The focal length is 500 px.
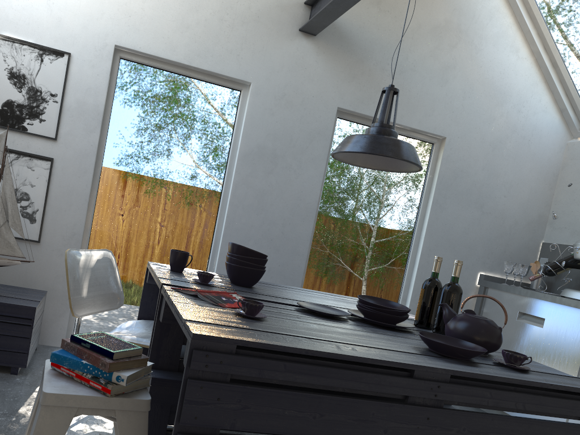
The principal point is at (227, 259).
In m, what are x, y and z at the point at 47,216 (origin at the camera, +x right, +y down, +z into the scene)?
(-1.23, -0.30, 3.38)

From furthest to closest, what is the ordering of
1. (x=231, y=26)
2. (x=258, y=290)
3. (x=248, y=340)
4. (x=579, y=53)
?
(x=579, y=53) → (x=231, y=26) → (x=258, y=290) → (x=248, y=340)

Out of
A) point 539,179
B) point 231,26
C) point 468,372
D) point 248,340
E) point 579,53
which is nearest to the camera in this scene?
point 248,340

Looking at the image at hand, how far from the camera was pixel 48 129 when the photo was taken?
3.31 metres

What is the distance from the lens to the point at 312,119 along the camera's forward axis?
374cm

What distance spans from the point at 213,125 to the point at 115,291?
1.57 m

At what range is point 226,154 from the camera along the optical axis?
3.71 meters

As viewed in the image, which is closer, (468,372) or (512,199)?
(468,372)

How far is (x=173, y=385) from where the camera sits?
1994 mm

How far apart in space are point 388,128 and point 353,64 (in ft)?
5.63

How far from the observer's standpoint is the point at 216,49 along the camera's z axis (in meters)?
3.51

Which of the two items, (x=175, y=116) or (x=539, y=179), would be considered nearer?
(x=175, y=116)

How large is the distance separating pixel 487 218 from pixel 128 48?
317cm

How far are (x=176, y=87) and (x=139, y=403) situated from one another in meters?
2.62

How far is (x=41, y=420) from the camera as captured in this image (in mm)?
1475

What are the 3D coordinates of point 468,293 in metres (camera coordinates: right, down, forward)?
(2.04, 0.28, 4.24)

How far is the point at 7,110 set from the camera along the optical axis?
3239mm

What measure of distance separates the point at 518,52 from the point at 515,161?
875 mm

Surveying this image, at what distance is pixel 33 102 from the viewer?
10.7 ft

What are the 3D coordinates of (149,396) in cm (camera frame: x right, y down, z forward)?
(-26, 44, 160)

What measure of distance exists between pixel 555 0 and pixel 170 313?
13.0 ft

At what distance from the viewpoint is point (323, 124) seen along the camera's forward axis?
3.76 metres

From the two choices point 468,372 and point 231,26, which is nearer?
point 468,372
